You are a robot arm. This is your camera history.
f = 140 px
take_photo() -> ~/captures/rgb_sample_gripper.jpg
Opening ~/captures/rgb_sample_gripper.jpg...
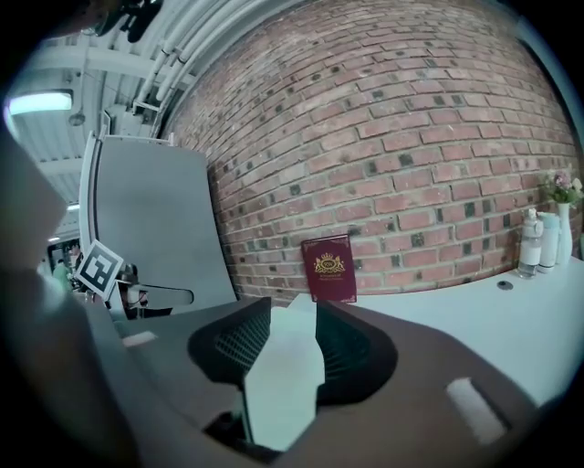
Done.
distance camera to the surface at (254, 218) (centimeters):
57.9
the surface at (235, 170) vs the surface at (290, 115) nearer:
surface at (290, 115)
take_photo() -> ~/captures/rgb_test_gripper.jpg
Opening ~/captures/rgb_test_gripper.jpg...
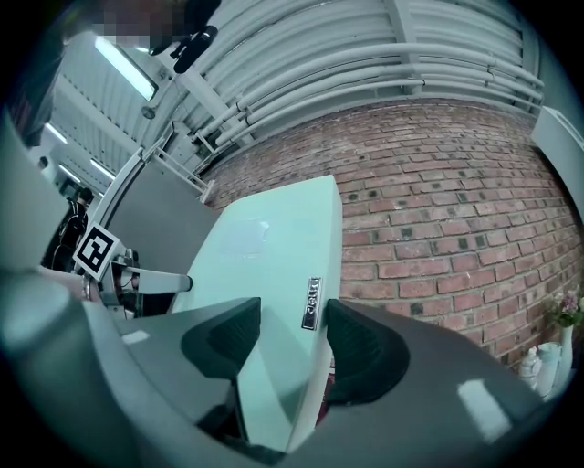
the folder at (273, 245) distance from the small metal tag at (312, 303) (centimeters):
6.0
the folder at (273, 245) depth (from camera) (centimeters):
12.6
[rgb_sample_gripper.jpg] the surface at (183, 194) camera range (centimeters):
48.4
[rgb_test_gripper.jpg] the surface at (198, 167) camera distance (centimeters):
155.2
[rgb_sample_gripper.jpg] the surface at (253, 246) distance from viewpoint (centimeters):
60.9
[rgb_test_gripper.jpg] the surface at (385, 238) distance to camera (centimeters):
40.1
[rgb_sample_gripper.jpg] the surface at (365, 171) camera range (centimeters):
35.7
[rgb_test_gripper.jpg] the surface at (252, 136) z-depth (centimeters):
129.2
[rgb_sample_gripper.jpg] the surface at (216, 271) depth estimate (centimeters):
57.3
